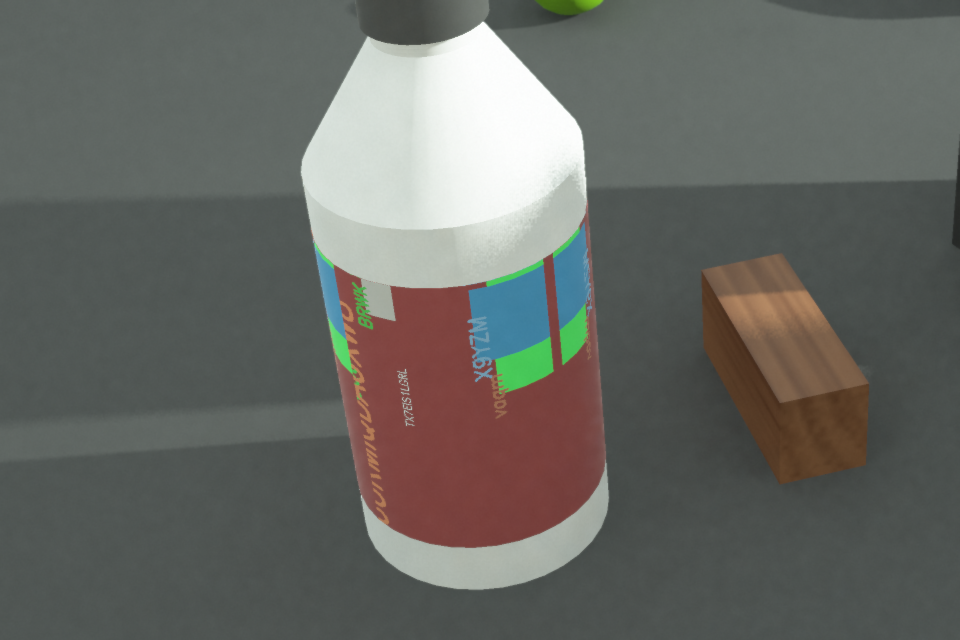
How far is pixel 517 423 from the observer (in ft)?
1.400

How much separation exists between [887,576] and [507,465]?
0.102 metres

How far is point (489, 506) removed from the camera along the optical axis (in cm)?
44.0

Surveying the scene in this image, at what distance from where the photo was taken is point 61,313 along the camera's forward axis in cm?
58.0

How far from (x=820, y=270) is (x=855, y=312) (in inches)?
0.98

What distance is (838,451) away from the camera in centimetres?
47.6

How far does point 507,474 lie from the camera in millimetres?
435

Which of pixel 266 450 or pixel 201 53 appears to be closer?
pixel 266 450

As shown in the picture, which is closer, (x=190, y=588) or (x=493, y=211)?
(x=493, y=211)

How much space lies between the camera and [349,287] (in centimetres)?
41.2

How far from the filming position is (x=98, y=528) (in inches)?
19.33

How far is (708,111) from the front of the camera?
0.646m

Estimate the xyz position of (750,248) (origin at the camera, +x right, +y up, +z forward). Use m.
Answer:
(0.088, 0.023, 0.571)

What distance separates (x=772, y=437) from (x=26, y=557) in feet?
0.683

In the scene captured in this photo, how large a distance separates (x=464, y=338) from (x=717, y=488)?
10.7 cm

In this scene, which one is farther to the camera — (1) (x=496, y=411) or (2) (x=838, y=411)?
(2) (x=838, y=411)

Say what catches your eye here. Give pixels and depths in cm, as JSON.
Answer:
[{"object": "block", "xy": [784, 368], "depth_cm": 47.3}]

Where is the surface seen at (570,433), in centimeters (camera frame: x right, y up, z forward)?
(2.3, -2.9, 44.0)
